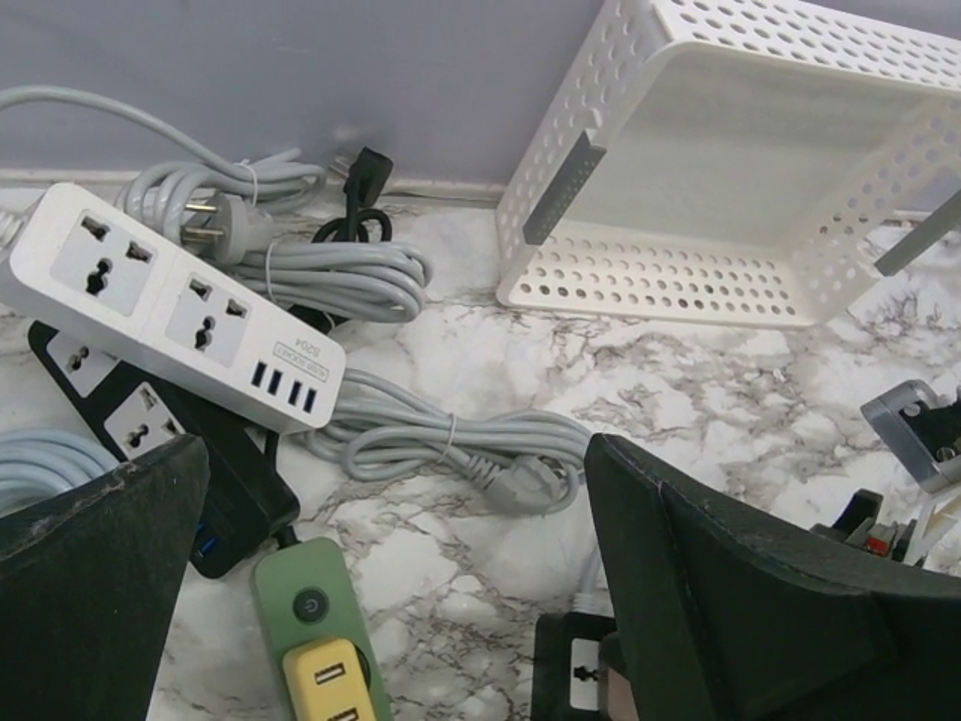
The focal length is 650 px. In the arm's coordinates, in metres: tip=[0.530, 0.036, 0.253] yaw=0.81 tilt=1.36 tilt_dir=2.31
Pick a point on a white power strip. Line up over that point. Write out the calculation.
White power strip: at (90, 274)
Going straight down, the gripper lands at: (298, 586)
Error right in the image ≈ -0.104 m
Error up in the image ≈ 0.104 m
Image right, in the arm's axes = (cos(yaw), sin(yaw)) = (cos(0.81), sin(0.81)) = (0.689, 0.724)
Image up, in the arm's axes = (-sin(yaw), cos(yaw)) = (-0.724, 0.689)
Move = error right × image right + error up × image up = -0.104 × (0.689, 0.724) + 0.104 × (-0.724, 0.689) = (-0.147, -0.004) m
New position = tip + move = (0.530, 0.036) + (-0.147, -0.004) = (0.383, 0.032) m
Distance to move = √((-0.147)² + (-0.004)²) = 0.147 m
Lined up before moving (within 0.02 m)? 0.147 ≥ 0.02, so no
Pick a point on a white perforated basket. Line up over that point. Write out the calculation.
White perforated basket: at (754, 120)
Going straight down, the gripper lands at: (298, 586)
Error right in the image ≈ 0.269 m
Error up in the image ≈ 0.296 m
Image right, in the arm's axes = (cos(yaw), sin(yaw)) = (cos(0.81), sin(0.81)) = (0.689, 0.724)
Image up, in the arm's axes = (-sin(yaw), cos(yaw)) = (-0.724, 0.689)
Move = error right × image right + error up × image up = 0.269 × (0.689, 0.724) + 0.296 × (-0.724, 0.689) = (-0.029, 0.399) m
New position = tip + move = (0.530, 0.036) + (-0.029, 0.399) = (0.501, 0.435) m
Distance to move = √((-0.029)² + 0.399²) = 0.400 m
Lined up before moving (within 0.02 m)? 0.400 ≥ 0.02, so no
